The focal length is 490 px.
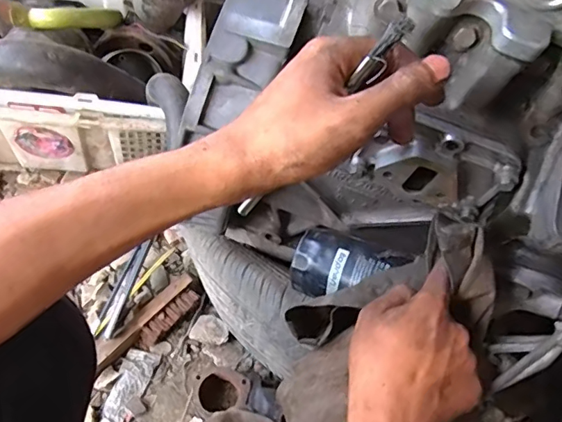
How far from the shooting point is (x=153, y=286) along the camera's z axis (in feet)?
2.48

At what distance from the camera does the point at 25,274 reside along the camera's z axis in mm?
242

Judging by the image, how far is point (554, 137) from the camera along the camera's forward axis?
0.39 m

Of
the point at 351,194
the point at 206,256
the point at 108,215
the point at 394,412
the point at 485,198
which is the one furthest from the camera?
the point at 206,256

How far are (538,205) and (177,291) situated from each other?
49.2cm

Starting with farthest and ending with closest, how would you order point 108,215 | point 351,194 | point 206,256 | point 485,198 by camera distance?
point 206,256
point 351,194
point 485,198
point 108,215

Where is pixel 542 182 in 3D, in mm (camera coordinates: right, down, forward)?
(188, -21, 385)

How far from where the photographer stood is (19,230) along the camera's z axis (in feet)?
0.79

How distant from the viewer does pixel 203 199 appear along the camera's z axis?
26.5 cm

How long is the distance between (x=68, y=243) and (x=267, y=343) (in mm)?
414

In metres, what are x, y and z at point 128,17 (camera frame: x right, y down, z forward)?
(-0.248, -0.315, 0.780)

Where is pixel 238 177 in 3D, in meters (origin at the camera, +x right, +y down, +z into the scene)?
(-0.023, -0.018, 0.262)

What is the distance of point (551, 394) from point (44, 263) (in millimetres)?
540

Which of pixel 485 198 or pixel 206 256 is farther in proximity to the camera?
pixel 206 256

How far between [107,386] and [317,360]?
0.37m

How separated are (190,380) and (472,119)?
1.654 ft

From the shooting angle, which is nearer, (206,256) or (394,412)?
(394,412)

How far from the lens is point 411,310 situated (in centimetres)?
36.1

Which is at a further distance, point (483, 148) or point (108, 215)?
point (483, 148)

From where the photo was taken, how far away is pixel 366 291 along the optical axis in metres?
0.43

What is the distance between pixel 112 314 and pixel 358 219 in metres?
0.38

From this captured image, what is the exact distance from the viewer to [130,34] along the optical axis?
783 mm

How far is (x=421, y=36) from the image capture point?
35.6cm
